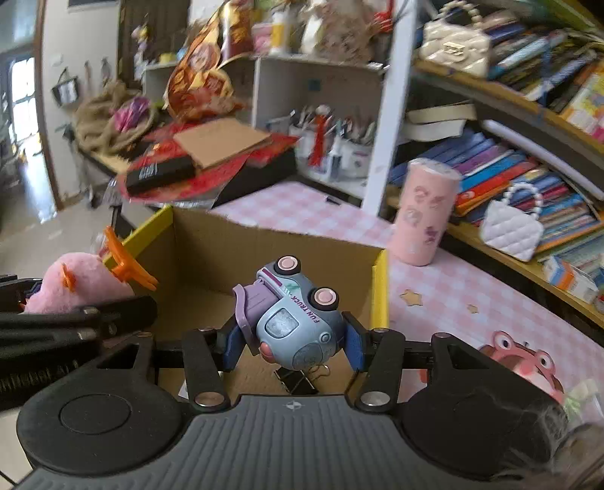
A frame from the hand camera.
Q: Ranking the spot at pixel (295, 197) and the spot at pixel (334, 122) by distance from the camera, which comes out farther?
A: spot at pixel (334, 122)
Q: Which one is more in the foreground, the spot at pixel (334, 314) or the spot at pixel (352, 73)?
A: spot at pixel (334, 314)
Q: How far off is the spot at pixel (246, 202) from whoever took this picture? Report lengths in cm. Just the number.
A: 56.6
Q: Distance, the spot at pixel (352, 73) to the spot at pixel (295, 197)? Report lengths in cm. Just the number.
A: 49.0
